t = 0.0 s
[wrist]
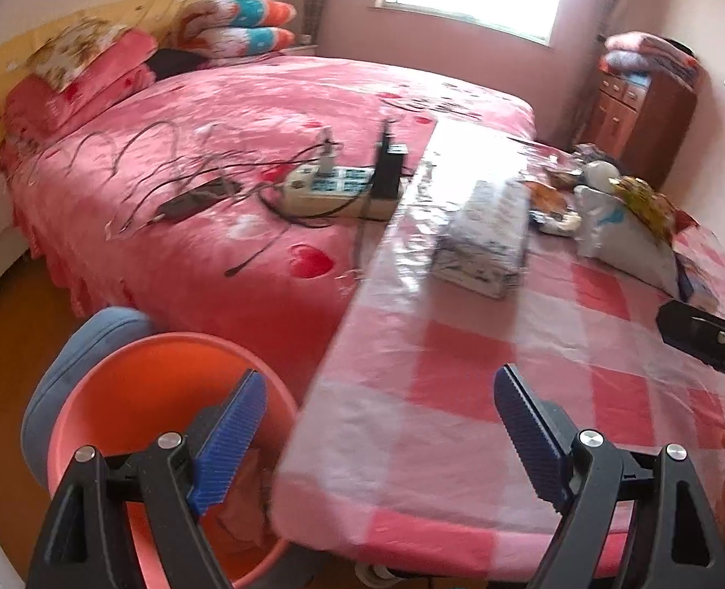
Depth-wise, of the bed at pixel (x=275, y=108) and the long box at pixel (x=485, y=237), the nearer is the long box.
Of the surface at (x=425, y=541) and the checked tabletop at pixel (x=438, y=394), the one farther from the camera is the checked tabletop at pixel (x=438, y=394).
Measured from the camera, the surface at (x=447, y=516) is 11.8 centimetres away.
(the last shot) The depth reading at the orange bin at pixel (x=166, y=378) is 25.6 centimetres.
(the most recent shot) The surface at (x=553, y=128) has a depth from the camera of 207.0 centimetres.
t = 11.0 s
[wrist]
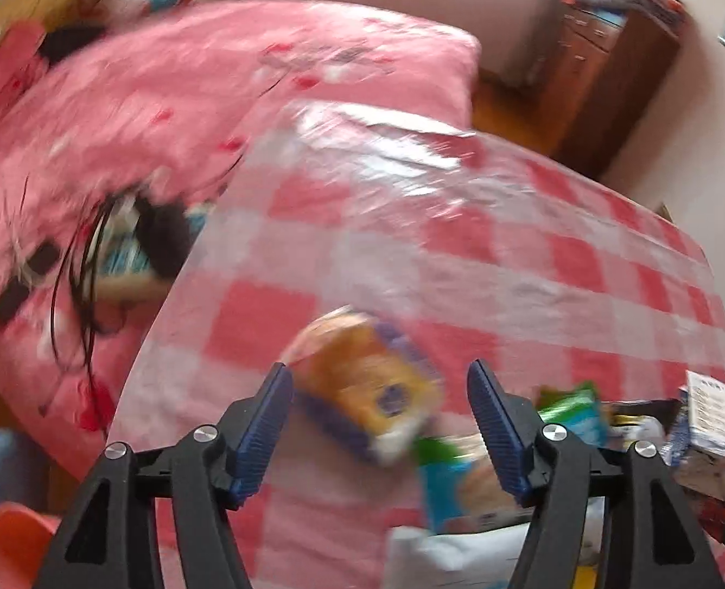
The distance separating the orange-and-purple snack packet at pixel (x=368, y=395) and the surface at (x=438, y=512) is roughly 6.7 centimetres.
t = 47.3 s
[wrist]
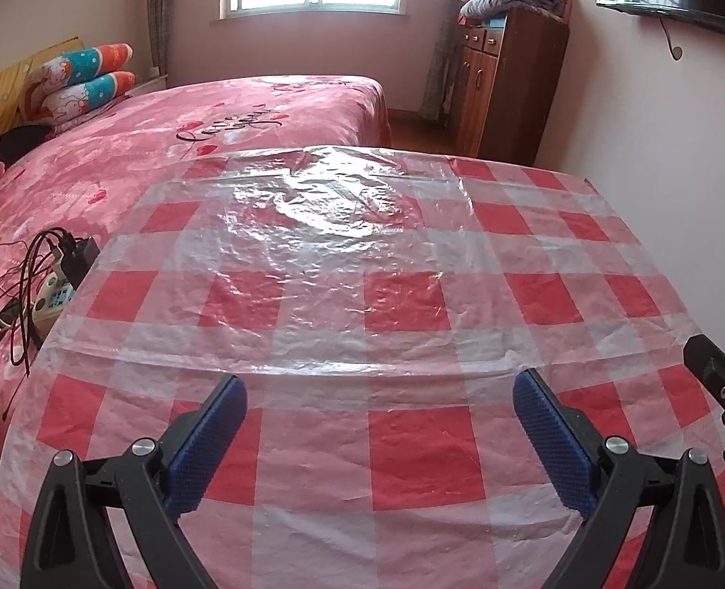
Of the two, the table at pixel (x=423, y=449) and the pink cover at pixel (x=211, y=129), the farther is the pink cover.
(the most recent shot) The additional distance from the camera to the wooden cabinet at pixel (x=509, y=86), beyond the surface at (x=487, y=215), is 84.1 centimetres.
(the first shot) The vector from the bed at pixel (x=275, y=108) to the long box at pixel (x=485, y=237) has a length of 81.2 centimetres.
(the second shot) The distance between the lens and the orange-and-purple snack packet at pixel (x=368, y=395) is 15.6 centimetres.
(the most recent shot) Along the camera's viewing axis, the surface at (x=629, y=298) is 23.6 centimetres out.
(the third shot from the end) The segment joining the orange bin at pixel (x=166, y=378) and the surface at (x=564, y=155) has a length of 63.6 centimetres.
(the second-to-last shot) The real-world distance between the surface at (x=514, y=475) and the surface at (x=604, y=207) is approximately 35.8 centimetres.
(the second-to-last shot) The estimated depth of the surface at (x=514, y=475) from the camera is 6.7 centimetres.
